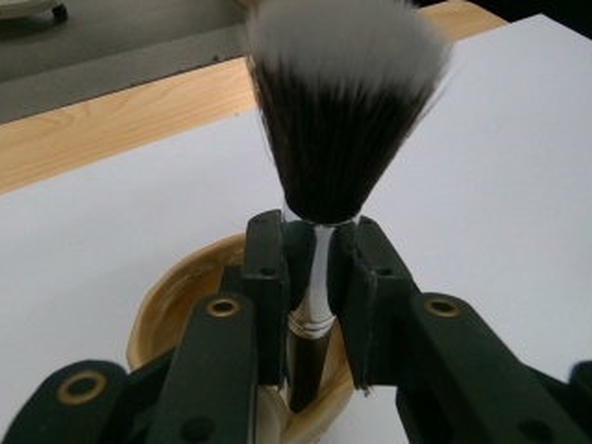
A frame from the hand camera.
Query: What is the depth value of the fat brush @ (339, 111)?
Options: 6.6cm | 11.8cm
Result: 6.6cm
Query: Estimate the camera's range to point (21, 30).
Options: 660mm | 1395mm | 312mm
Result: 1395mm
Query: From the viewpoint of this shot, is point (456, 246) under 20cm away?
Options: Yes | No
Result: No
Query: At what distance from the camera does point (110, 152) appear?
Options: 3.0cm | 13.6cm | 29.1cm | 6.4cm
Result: 29.1cm
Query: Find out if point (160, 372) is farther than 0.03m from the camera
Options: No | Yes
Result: Yes
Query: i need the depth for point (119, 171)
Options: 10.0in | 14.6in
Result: 10.0in
